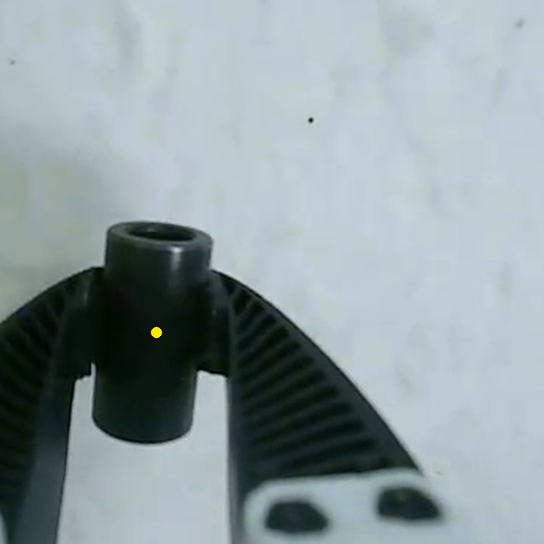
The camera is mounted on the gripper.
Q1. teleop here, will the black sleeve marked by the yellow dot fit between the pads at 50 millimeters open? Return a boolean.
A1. true

